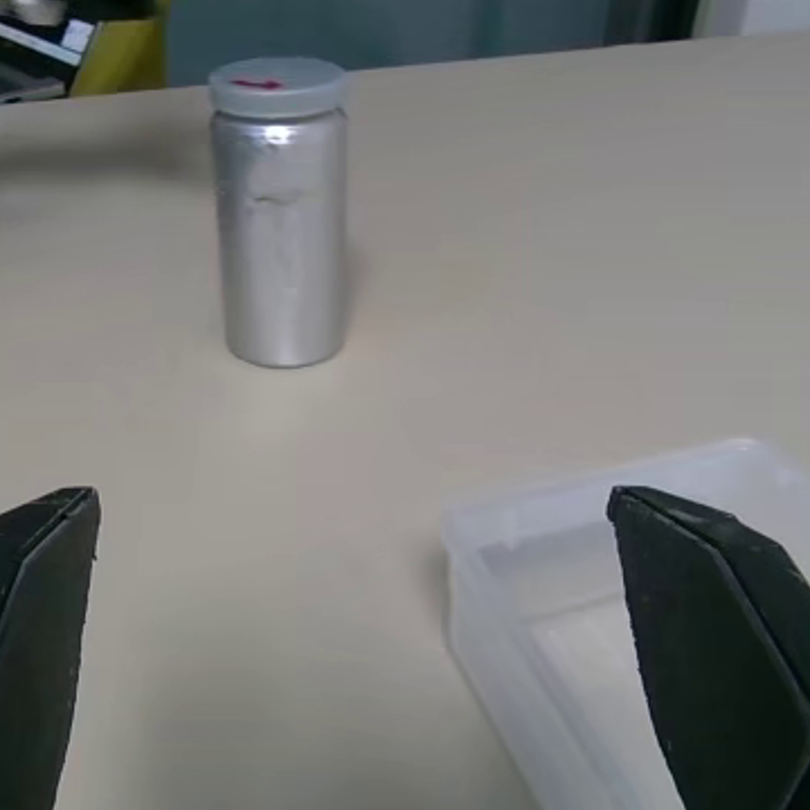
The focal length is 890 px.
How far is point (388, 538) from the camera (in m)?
0.280
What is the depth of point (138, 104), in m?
0.735
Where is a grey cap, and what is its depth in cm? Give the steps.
Position in the image: (280, 86)
Edges: (210, 87), (345, 87)
Size in the image = 345 - 210 = 135 px
Real size ≈ 5.0 cm
Depth = focal length × real size / size in the image = 890 × 5.0 / 135 = 33.0 cm
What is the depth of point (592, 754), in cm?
19.7
